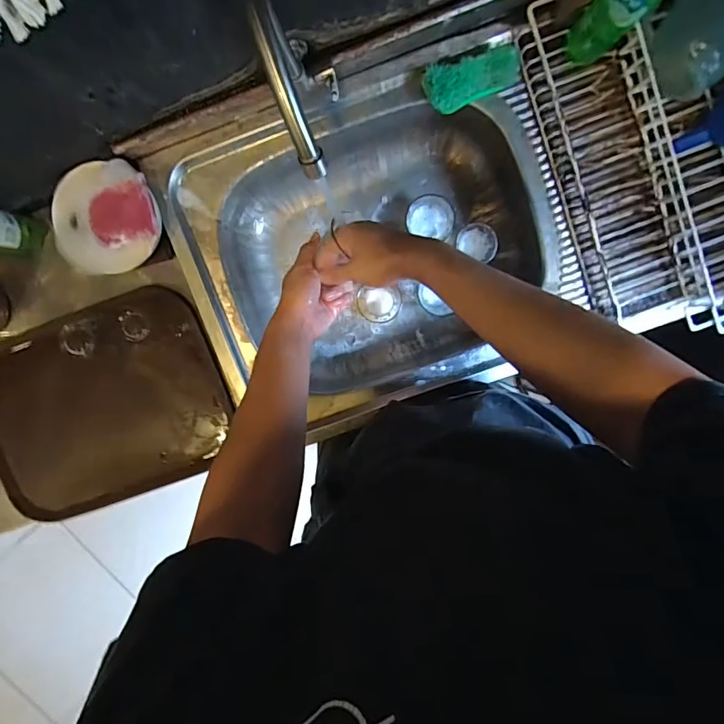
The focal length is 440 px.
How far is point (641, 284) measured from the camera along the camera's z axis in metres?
0.661

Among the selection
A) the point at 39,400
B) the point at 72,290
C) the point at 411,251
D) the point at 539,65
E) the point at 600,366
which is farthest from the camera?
the point at 39,400

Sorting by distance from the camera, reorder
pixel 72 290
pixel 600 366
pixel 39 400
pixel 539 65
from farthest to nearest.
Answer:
pixel 39 400 → pixel 72 290 → pixel 539 65 → pixel 600 366

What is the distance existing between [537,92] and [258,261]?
1.589 feet

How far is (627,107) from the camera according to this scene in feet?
2.001

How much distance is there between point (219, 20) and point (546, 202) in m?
0.473

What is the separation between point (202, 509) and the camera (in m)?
0.370

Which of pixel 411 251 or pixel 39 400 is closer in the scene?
pixel 411 251

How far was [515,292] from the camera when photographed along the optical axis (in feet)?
1.281

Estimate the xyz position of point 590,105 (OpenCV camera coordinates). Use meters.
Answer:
(0.314, -0.353, 0.611)

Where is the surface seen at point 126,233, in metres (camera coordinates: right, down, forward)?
(-0.325, -0.178, 0.608)

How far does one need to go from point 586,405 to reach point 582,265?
38.1 centimetres

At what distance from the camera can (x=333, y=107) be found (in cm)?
61.8

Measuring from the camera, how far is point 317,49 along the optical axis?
1.775ft

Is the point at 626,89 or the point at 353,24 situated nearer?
the point at 353,24

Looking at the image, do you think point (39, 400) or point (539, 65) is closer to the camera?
point (539, 65)

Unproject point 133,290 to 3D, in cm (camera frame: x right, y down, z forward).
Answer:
(-35.2, -11.0, 67.9)

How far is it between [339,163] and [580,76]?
0.364 metres

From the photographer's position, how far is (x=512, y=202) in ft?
2.262

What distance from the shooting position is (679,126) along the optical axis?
2.018 feet

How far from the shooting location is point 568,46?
59.3 cm

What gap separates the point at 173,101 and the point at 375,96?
10.61 inches

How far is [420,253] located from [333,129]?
1.049ft
